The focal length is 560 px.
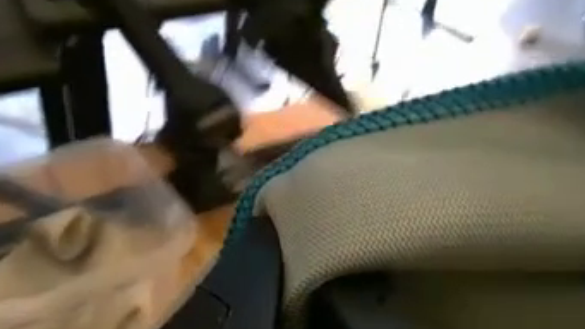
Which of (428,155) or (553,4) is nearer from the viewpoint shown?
(428,155)

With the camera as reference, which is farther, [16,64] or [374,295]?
[16,64]

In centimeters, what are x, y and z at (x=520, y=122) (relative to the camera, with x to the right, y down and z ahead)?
(4.3, -0.8, 11.1)

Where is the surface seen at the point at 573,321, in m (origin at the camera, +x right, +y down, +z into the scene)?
(0.053, 0.030, 0.113)

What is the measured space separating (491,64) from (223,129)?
284.6 centimetres

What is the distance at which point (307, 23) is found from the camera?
0.446 m

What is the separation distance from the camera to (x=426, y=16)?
12.190 ft

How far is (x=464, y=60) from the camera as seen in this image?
3.209 m

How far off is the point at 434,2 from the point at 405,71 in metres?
0.923

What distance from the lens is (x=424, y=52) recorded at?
10.794 ft

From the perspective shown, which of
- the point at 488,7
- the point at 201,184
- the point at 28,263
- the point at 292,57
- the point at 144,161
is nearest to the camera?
the point at 292,57

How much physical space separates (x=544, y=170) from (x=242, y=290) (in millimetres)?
62

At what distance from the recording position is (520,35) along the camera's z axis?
11.470 feet

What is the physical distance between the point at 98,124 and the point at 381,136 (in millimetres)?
973

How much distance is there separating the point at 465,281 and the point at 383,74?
2.983 m

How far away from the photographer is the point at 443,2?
12.702 feet

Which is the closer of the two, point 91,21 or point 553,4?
point 91,21

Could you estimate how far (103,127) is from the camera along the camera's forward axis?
100.9 centimetres

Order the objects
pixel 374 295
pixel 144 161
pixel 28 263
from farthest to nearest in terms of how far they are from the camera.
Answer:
pixel 144 161 > pixel 28 263 > pixel 374 295

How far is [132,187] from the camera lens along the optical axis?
0.596 meters

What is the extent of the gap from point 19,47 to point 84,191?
0.450 meters

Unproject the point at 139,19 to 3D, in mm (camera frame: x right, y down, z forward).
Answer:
(-180, -170, 635)

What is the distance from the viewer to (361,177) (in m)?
0.095
